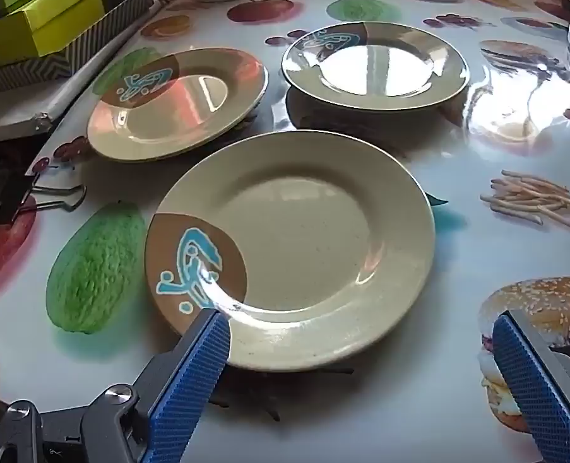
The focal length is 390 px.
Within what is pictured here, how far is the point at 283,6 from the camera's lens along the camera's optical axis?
420mm

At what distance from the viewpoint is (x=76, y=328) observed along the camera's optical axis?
188 millimetres

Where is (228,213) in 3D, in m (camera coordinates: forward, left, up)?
(0.218, 0.032, 0.010)

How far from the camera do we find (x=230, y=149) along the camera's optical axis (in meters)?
0.24

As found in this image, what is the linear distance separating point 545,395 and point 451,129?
215 millimetres

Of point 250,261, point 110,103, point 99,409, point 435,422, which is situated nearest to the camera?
point 99,409

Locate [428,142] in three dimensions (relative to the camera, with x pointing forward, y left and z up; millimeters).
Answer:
(239, -94, 59)

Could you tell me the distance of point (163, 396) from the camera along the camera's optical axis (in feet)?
0.26

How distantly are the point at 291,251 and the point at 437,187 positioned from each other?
0.09 meters

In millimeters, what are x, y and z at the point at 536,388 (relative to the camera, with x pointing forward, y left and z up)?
(73, -58, -39)

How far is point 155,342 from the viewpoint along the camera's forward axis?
0.18 meters

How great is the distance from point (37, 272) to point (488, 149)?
308 millimetres

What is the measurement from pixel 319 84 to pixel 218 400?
8.72 inches

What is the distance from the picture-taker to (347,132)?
0.827 feet

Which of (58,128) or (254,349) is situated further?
(58,128)

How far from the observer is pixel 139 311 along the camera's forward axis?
190mm

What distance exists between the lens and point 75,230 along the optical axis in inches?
9.14

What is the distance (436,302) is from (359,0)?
40.1 centimetres

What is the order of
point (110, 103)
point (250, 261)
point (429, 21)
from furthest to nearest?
point (429, 21) → point (110, 103) → point (250, 261)

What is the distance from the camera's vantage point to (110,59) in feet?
1.49

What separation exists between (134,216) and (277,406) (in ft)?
0.48

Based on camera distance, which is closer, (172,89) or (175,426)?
(175,426)
